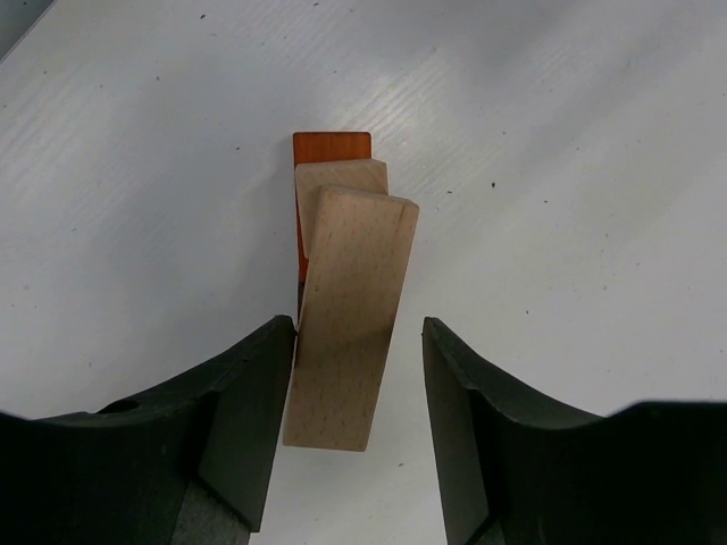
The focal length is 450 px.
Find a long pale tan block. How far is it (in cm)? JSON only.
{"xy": [365, 229], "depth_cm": 13.4}
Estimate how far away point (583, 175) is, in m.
0.216
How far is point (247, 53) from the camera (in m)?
0.181
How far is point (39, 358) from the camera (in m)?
0.206
